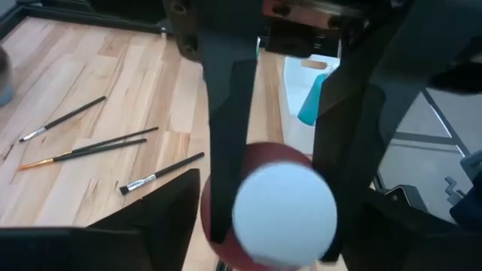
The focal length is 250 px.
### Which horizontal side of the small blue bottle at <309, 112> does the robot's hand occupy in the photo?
Left.

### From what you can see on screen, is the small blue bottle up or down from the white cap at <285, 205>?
Up.

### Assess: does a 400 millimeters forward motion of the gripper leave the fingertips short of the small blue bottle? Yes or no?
No.

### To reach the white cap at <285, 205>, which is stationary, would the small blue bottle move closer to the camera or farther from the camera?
Closer.

